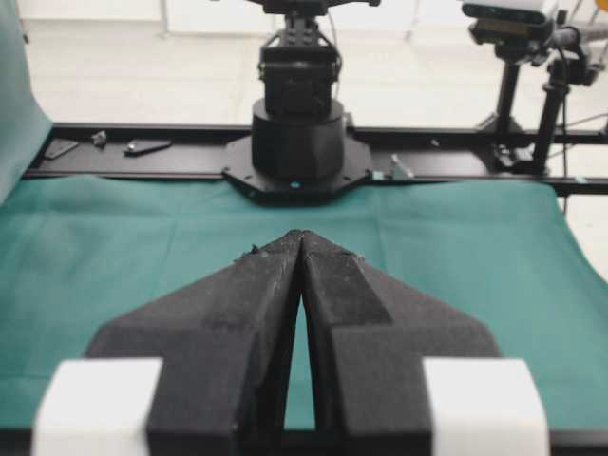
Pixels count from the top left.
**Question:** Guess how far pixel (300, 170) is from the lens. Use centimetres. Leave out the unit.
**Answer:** 67.4

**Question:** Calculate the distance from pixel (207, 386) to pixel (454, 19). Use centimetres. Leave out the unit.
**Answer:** 367.5

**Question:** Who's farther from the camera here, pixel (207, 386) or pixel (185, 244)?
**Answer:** pixel (185, 244)

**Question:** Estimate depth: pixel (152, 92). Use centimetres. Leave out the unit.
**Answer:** 266.0

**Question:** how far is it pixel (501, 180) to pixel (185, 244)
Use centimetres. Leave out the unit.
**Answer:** 37.9

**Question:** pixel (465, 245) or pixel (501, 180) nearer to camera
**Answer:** pixel (465, 245)

